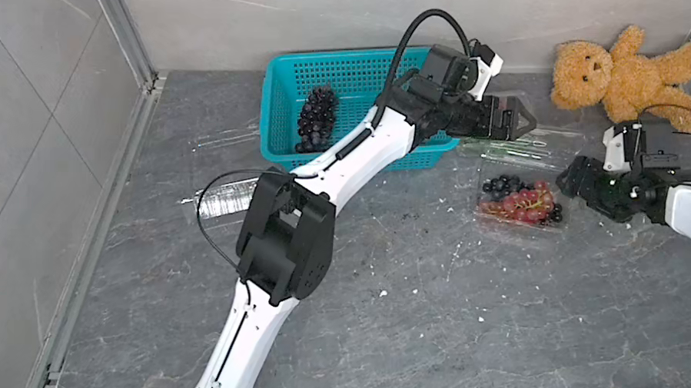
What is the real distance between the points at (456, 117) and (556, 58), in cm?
44.3
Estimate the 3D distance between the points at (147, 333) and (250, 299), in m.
0.36
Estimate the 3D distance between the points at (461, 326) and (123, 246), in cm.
59.4
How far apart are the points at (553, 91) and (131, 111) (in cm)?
91.4
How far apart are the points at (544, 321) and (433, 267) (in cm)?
19.5
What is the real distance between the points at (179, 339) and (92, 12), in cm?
62.5
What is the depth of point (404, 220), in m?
1.00
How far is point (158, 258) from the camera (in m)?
0.96
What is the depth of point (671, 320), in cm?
89.4
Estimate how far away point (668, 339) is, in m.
0.87
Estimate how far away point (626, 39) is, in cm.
114.8
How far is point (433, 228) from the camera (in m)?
0.99
